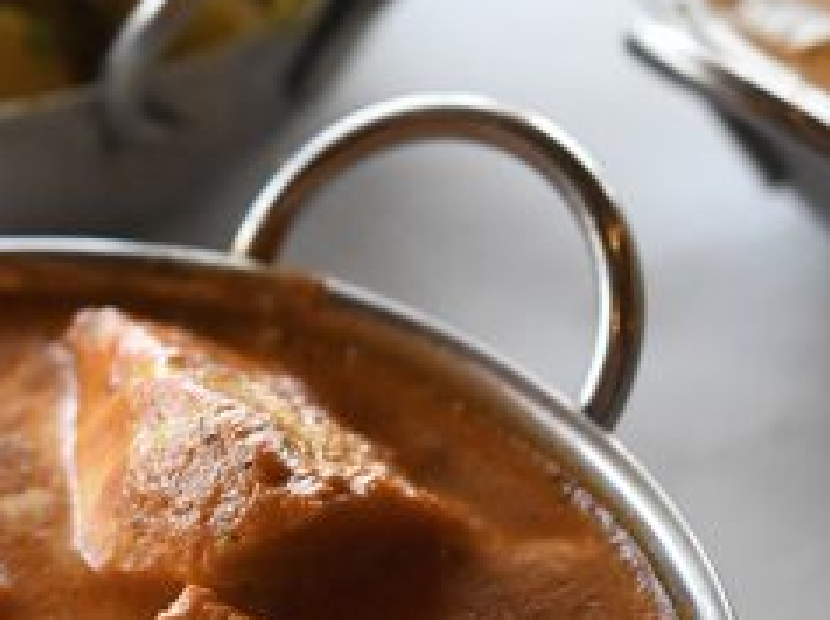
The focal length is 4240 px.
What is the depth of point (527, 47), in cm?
56.7
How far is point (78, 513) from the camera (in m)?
0.426
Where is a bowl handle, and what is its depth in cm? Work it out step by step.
Pixel: (513, 141)
Edge pixels: (313, 138), (646, 292)
Size in the image = √((646 − 313)² + (292 − 138)²) = 367 px
Physical size ≈ 3.8 cm
Depth = focal length × physical size / size in the image = 4240 × 3.8 / 367 = 43.9 cm
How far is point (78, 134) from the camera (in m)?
0.489
